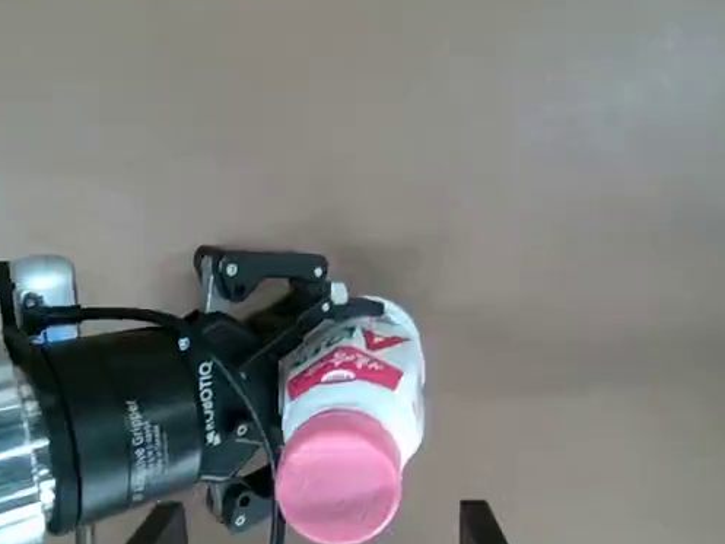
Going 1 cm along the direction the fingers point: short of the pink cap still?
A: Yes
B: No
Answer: A
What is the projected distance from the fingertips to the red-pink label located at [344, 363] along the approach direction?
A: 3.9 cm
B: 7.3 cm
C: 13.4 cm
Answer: B
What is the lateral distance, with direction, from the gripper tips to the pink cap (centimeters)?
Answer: Right: 0.2 cm.
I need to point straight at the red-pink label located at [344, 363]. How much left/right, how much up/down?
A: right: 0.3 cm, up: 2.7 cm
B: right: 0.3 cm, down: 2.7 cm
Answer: A
